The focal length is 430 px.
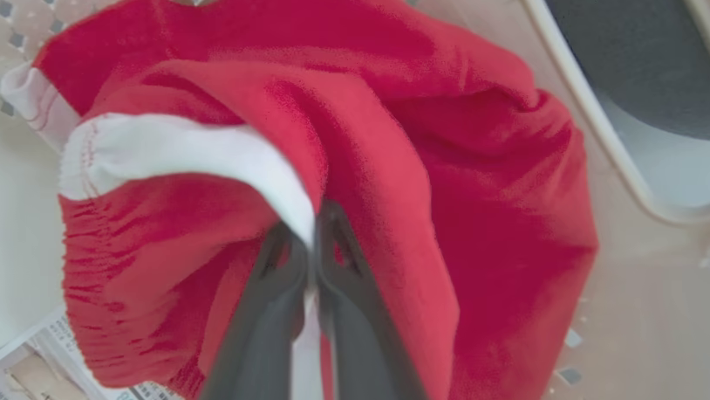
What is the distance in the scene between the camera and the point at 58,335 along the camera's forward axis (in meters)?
0.182

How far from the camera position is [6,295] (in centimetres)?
17.2

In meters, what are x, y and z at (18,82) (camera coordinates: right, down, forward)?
(-0.115, -0.040, 0.132)

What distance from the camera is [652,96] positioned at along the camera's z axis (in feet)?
0.773

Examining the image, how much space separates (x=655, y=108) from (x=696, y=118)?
0.062 ft

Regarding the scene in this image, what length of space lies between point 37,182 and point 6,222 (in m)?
0.020

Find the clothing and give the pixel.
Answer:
[424, 139]

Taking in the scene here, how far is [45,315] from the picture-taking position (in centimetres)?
17.9

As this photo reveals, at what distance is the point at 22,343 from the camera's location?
17.4 cm

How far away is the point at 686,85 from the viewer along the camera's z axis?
0.222 metres

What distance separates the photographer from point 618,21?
22.0 cm

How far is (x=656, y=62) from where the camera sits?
0.223m

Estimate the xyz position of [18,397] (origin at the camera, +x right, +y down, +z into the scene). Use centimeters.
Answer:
(-13.9, 8.3, 17.2)
